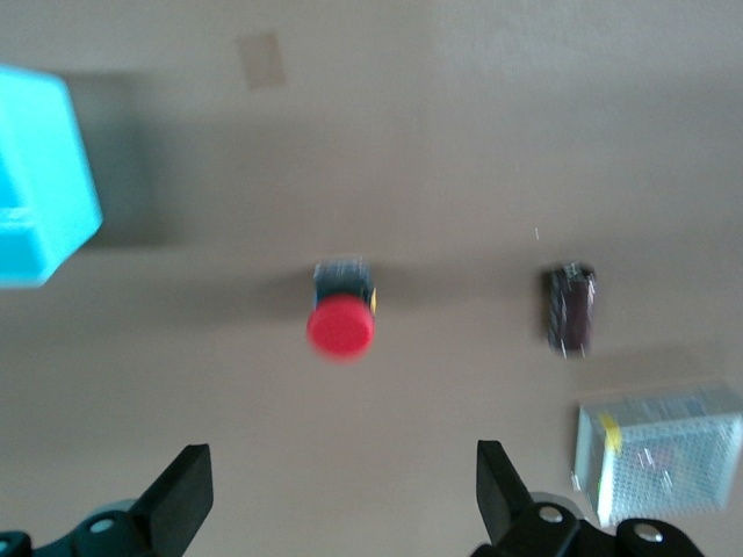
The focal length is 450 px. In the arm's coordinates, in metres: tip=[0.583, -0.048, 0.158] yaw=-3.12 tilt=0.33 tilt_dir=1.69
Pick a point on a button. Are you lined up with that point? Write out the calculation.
Button: pixel (341, 326)
Where the gripper would land: (350, 325)
Gap right in the picture ≈ -0.004 m
Gap up in the picture ≈ 0.000 m
Picture right, in the arm's axes = (cos(yaw), sin(yaw)) = (cos(-3.12), sin(-3.12)) = (-1.000, -0.022)
Picture up, in the arm's axes = (-sin(yaw), cos(yaw)) = (0.022, -1.000)
Move = gap right · picture right + gap up · picture up = -0.004 · (-1.000, -0.022) + 0.000 · (0.022, -1.000) = (0.004, 0.000) m
New position = tip + move = (0.583, -0.048) + (0.004, 0.000) = (0.587, -0.048) m
Length of the move = √(0.004² + 0.000²) = 0.004 m
Lined up (within 0.02 m)? 0.004 < 0.02, so yes
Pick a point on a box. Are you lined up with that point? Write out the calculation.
Box: pixel (41, 174)
Where the gripper would land: (350, 325)
Gap right in the picture ≈ -0.159 m
Gap up in the picture ≈ 0.083 m
Picture right, in the arm's axes = (cos(yaw), sin(yaw)) = (cos(-3.12), sin(-3.12)) = (-1.000, -0.022)
Picture up, in the arm's axes = (-sin(yaw), cos(yaw)) = (0.022, -1.000)
Move = gap right · picture right + gap up · picture up = -0.159 · (-1.000, -0.022) + 0.083 · (0.022, -1.000) = (0.161, -0.080) m
New position = tip + move = (0.583, -0.048) + (0.161, -0.080) = (0.744, -0.128) m
Length of the move = √(0.161² + (-0.080)²) = 0.180 m
Lined up (within 0.02 m)? 0.180 ≥ 0.02, so no
